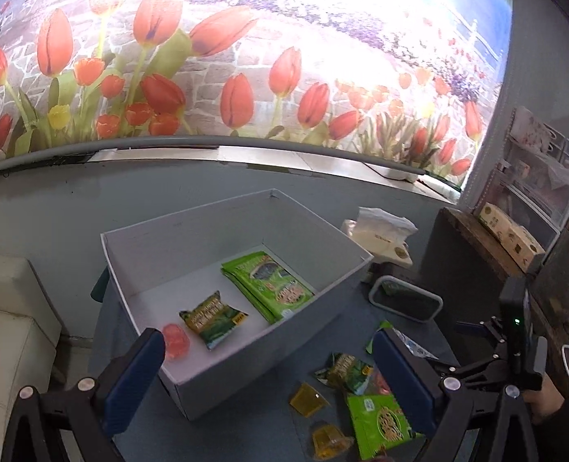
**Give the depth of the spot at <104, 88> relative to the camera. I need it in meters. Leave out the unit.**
0.293

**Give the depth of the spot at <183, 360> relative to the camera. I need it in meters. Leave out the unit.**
0.261

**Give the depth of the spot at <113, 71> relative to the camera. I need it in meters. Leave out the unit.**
0.282

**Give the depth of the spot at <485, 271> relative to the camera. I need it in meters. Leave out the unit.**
0.989

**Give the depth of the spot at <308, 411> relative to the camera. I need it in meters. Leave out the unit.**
0.231

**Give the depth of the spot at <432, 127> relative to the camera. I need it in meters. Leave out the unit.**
0.552

